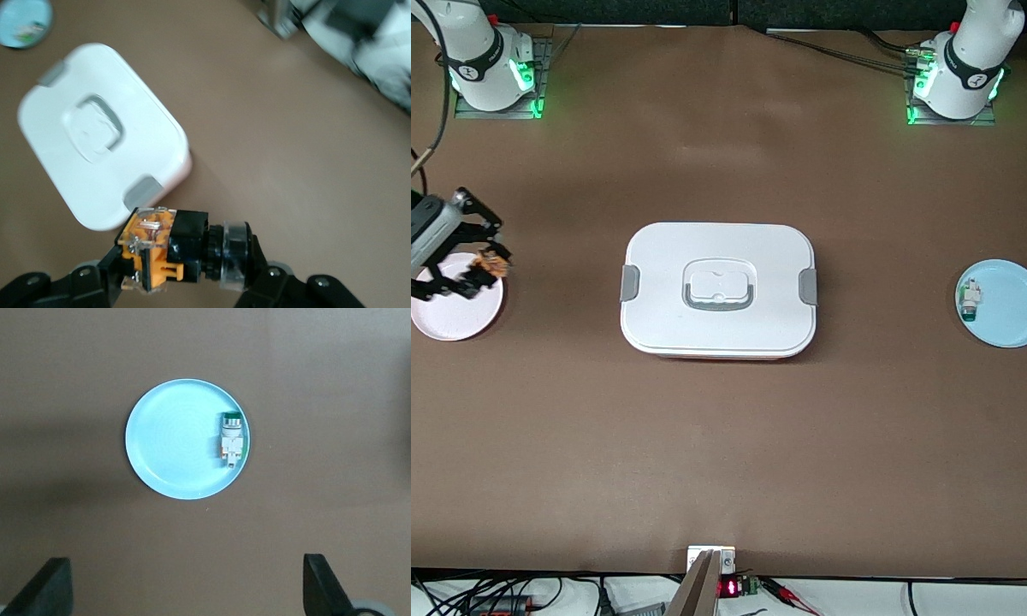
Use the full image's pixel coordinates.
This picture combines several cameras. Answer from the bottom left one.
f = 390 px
The plate near (175, 446) lies ahead of the gripper tips, along the gripper axis, by 0.436 meters.
Compared with the jaws, the plate near (175, 446) is off to the left.
Lining my fingers up with the component near (232, 442) takes a sideways move of 0.036 meters to the right.
Depth-wise, along the approach, the component near (232, 442) lies in front of the fingers by 0.405 meters.
